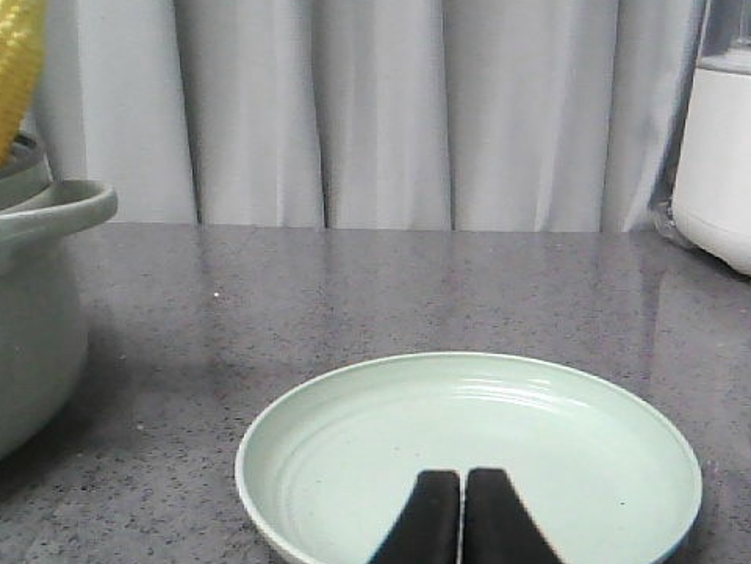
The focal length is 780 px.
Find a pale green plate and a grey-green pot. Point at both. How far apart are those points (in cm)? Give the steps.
Pale green plate: at (606, 473), depth ≈ 36.5 cm
Grey-green pot: at (24, 326), depth ≈ 34.0 cm
Gap in the image plane ≈ 26.6 cm
Depth gap = 36.5 − 34.0 = 2.5 cm
Straight-line distance = √(gap in the image plane² + depth gap²) = √(26.6² + 2.5²) = 26.7 cm
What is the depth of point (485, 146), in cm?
78.3
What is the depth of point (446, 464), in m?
0.371
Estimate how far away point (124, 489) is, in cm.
35.5
